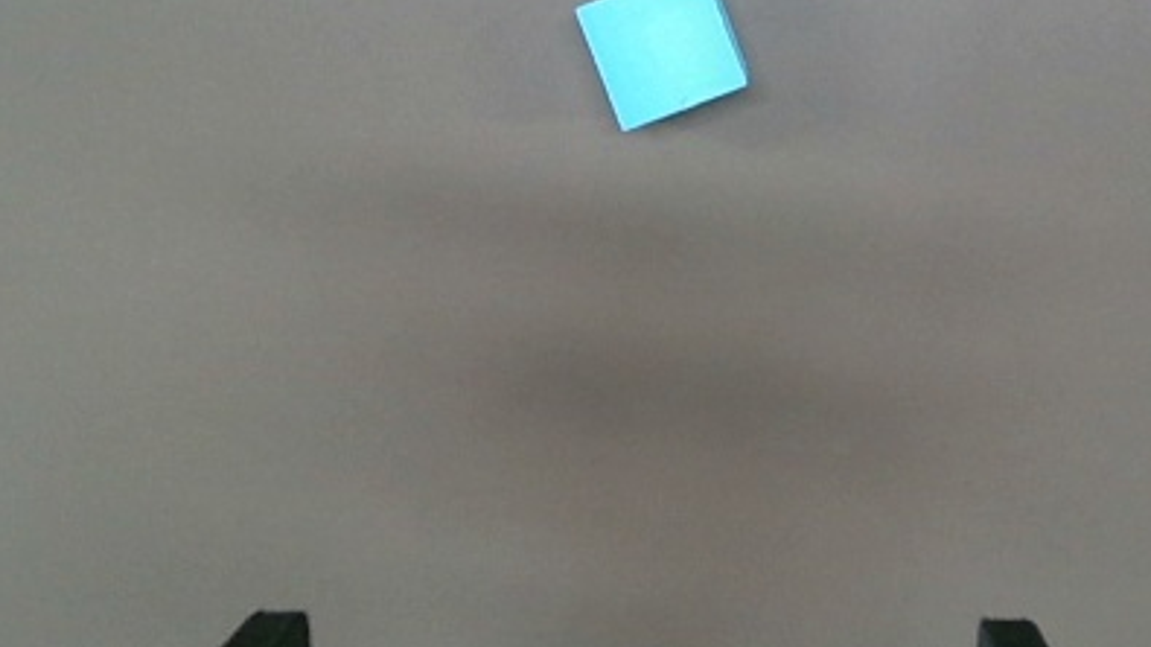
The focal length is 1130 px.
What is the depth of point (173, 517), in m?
0.636
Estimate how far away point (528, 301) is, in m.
0.602
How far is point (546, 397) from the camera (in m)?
0.614
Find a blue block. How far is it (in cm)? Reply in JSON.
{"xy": [668, 56], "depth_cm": 51.9}
